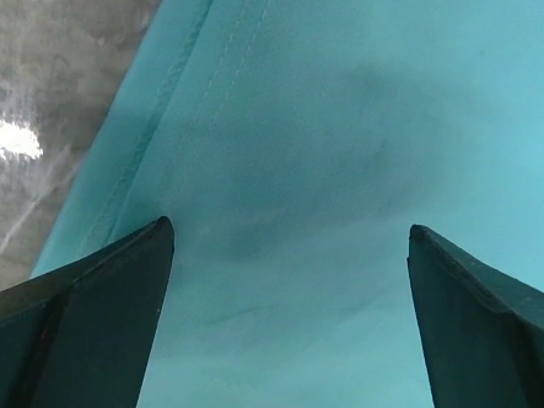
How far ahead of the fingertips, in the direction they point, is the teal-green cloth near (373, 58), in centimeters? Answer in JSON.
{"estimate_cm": 4.6}
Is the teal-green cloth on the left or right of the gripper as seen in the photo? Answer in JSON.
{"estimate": "right"}
